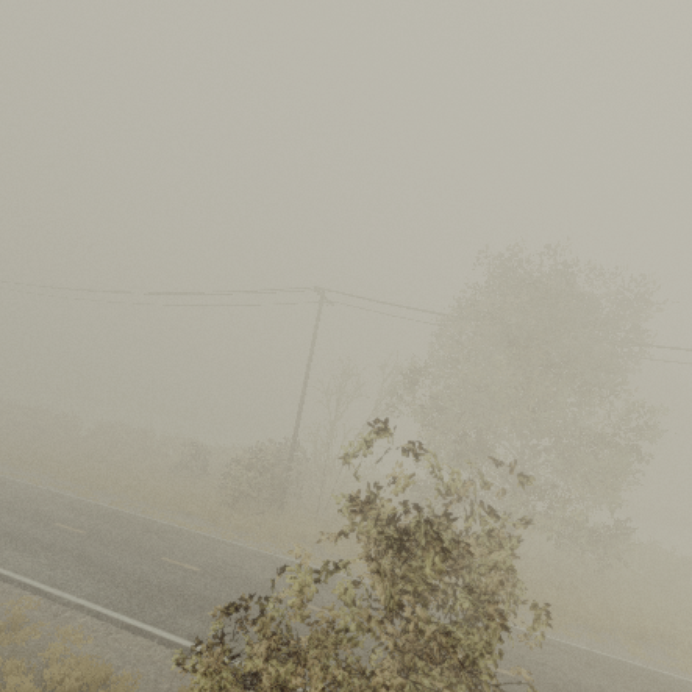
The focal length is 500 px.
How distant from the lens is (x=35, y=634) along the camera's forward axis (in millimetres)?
11518

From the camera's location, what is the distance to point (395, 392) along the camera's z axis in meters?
22.8

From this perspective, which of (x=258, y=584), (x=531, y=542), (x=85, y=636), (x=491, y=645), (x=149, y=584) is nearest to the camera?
(x=491, y=645)

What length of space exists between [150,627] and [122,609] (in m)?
1.18

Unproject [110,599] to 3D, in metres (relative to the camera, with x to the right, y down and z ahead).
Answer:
(-6.39, 6.94, 13.53)

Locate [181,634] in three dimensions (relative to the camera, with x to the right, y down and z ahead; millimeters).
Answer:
(-4040, 7211, 12228)

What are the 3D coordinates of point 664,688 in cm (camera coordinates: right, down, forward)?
(864, 932, 1288)

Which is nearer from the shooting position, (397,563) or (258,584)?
(397,563)

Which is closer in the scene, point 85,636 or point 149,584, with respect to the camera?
point 85,636

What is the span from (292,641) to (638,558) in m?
25.7

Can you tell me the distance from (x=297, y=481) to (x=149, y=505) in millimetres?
8006

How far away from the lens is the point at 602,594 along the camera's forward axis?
20406 mm

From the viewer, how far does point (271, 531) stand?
22175 mm

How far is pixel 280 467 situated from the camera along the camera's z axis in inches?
1108

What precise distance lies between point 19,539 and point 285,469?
13746mm

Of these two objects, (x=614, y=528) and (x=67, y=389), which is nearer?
(x=614, y=528)

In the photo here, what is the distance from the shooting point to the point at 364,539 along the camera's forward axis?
7.42 metres

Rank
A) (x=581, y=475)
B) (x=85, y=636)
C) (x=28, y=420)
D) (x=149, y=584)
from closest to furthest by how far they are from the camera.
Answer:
(x=85, y=636)
(x=149, y=584)
(x=581, y=475)
(x=28, y=420)
